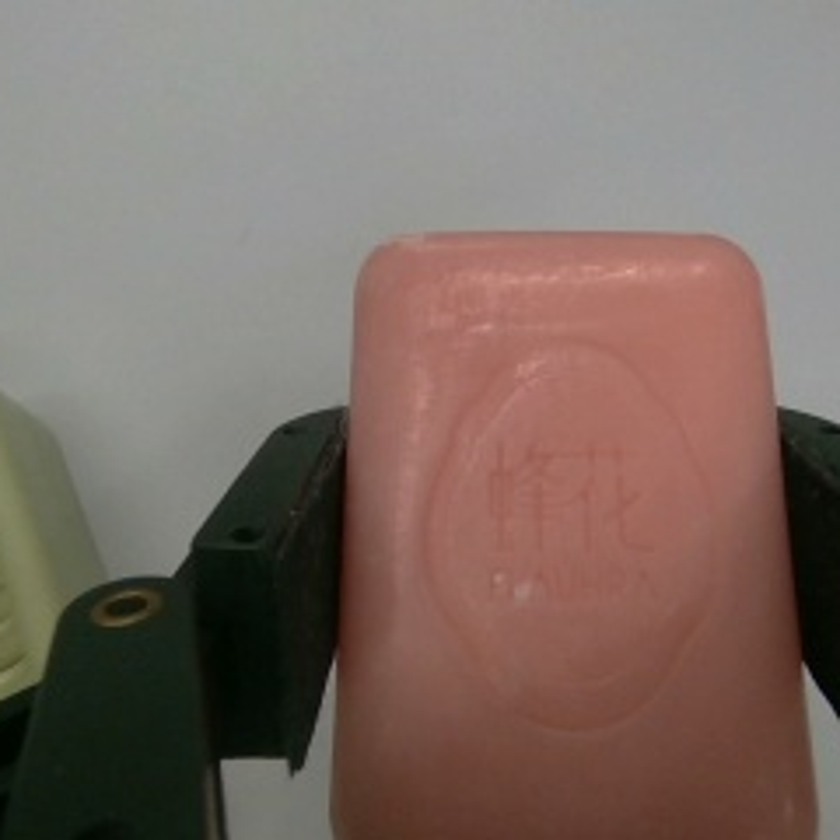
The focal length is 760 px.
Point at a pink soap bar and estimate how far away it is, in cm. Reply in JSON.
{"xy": [572, 663], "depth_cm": 7.7}
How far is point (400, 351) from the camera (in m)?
0.085
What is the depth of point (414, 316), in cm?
8.6
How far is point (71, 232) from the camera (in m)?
0.218
